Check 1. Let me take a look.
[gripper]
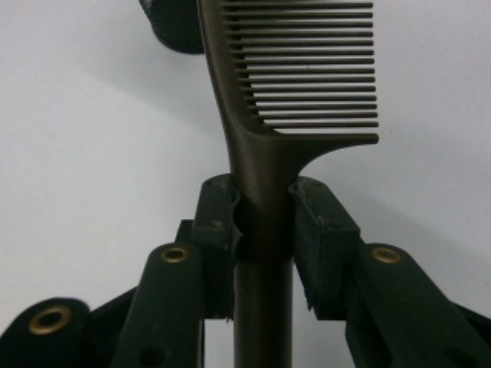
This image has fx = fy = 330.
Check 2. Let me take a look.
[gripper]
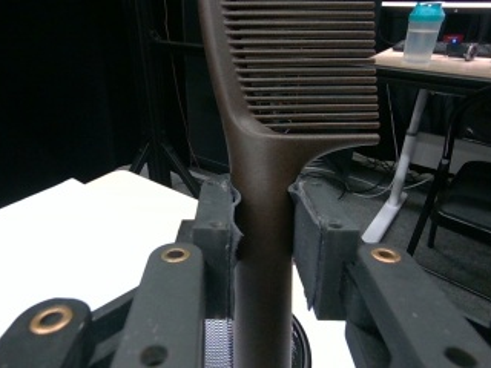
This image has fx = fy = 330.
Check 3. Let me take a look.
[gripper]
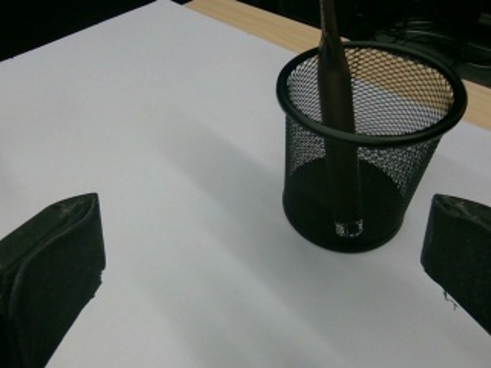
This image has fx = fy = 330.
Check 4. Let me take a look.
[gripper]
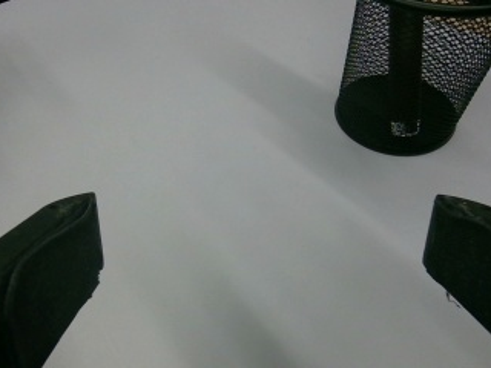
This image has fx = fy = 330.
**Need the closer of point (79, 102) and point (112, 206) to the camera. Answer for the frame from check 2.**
point (112, 206)

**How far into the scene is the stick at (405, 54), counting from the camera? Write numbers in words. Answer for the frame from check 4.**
eighteen centimetres

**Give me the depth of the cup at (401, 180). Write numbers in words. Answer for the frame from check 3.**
seventeen centimetres

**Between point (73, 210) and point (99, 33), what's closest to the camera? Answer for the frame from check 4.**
point (73, 210)

